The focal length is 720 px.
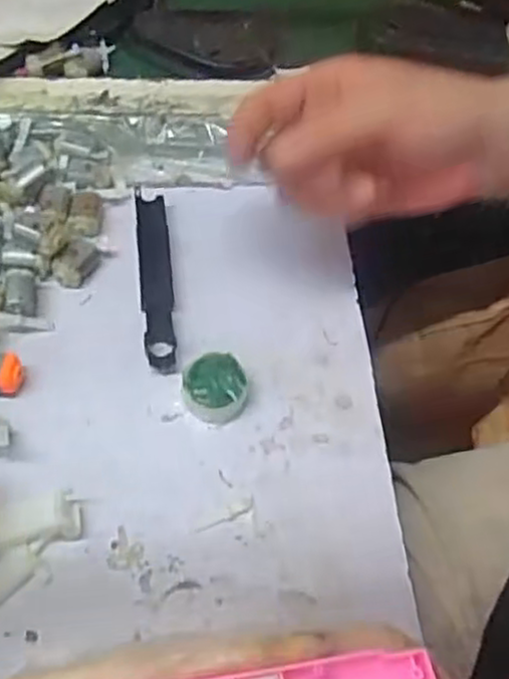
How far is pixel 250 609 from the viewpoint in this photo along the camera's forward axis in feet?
1.08

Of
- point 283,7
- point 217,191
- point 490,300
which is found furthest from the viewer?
point 490,300

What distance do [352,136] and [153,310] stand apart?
0.15 m

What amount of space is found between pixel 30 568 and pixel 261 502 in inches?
4.35

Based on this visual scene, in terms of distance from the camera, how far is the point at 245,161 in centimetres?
35.5

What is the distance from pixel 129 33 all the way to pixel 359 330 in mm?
289

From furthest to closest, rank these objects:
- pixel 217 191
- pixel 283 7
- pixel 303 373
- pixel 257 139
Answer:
1. pixel 283 7
2. pixel 217 191
3. pixel 303 373
4. pixel 257 139

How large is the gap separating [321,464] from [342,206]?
0.416 feet

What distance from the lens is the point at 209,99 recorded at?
48.9 centimetres

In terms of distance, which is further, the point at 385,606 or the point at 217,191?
the point at 217,191

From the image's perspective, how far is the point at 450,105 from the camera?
0.34 metres

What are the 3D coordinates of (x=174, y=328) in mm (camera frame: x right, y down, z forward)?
(-46, -7, 404)

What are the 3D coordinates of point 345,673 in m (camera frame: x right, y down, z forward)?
(0.032, 0.121, 0.286)

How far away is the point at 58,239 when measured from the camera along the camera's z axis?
1.277 feet

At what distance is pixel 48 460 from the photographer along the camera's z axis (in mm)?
352

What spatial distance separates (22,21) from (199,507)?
0.39m

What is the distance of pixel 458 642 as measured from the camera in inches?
15.18

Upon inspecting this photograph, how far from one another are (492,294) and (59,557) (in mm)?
626

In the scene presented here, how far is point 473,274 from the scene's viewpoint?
82.7cm

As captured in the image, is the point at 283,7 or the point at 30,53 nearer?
the point at 30,53

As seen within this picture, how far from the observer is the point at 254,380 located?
15.29 inches

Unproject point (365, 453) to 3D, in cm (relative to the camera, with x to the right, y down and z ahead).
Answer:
(5.3, 5.5, 37.7)

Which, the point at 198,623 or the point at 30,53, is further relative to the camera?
the point at 30,53
